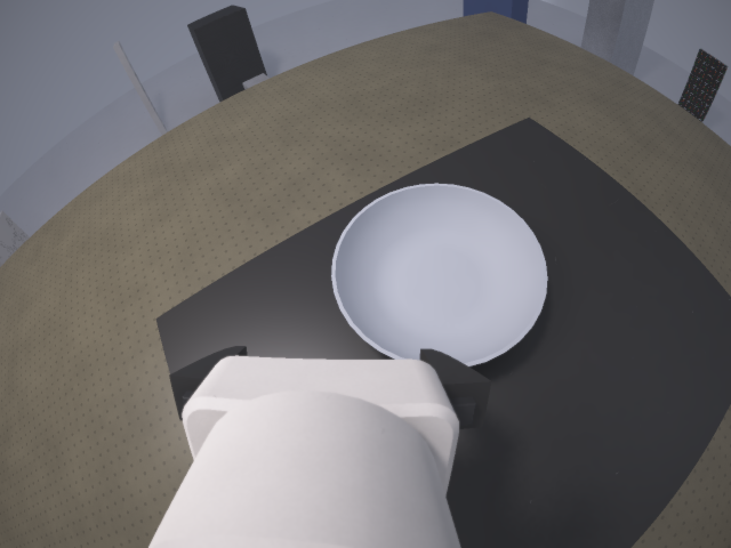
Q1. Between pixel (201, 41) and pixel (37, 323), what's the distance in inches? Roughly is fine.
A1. 83 inches

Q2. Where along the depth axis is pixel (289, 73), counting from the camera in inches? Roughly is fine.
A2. 22 inches

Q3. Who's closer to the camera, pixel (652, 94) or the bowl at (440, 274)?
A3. the bowl at (440, 274)

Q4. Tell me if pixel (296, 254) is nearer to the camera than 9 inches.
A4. no

